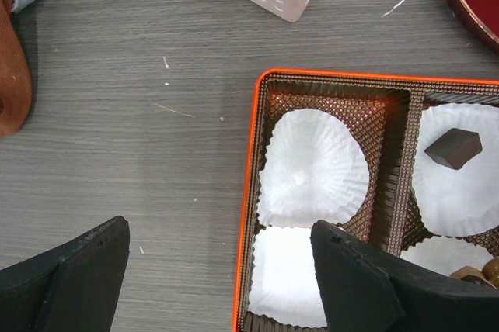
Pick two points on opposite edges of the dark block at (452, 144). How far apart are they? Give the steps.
Physical size: about 2.6 cm
Edge pixels: (444, 134), (466, 161)
Apparent size = sqrt((466 - 444)^2 + (161 - 134)^2) = 35 px
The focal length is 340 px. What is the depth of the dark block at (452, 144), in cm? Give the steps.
Depth = focal length * physical size / apparent size = 340 * 2.6 / 35 = 25.3 cm
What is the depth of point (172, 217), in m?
0.297
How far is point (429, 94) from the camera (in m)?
0.223
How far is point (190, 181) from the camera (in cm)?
29.1
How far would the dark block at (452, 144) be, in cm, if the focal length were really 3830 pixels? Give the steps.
Depth = focal length * physical size / apparent size = 3830 * 2.6 / 35 = 284.5 cm
